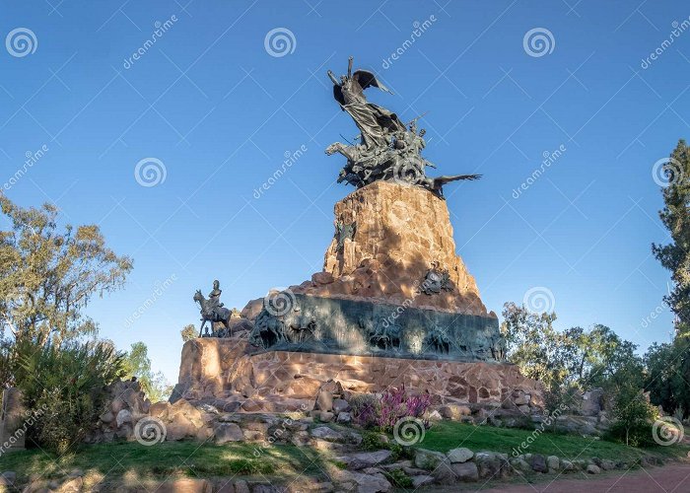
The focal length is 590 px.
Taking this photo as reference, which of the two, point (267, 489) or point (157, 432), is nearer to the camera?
point (267, 489)

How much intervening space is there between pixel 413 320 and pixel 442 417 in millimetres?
5588

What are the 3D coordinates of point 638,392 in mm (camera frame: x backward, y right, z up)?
(-16750, 8349, -4168)

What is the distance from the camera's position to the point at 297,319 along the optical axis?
1955cm

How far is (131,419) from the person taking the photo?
448 inches

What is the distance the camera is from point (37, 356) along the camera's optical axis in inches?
422

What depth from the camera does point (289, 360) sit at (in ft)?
61.3

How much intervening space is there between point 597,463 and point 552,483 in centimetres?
264

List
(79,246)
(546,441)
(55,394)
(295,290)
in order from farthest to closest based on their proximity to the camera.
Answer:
(79,246) > (295,290) > (546,441) > (55,394)

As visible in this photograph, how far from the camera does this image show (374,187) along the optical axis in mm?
24578

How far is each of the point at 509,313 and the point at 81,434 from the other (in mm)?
46070

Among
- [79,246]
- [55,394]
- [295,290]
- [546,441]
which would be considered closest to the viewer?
[55,394]

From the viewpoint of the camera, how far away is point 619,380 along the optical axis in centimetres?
2080

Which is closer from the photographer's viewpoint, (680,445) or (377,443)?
(377,443)

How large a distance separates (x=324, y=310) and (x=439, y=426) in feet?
22.3

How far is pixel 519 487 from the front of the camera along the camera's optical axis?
10180 mm

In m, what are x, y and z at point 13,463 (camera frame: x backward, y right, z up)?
(-9.35, -5.27, -3.45)

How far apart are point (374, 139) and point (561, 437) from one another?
16078 millimetres

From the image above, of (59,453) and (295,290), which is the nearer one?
(59,453)

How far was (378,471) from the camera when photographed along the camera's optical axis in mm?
9898

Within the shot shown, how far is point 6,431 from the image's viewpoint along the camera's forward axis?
10211mm

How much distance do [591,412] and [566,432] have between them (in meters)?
6.01

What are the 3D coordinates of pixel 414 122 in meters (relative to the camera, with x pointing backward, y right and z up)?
(-28.22, 3.33, 5.93)
